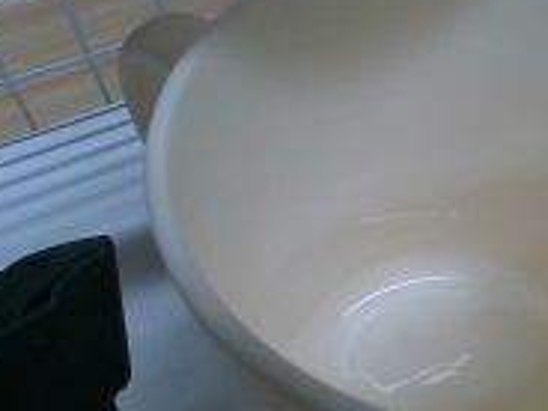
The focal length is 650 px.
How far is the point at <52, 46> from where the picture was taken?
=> Estimated at 10.8 in.
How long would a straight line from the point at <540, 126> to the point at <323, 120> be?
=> My estimate is 1.5 in.
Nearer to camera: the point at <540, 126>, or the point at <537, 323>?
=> The point at <540, 126>, I think.
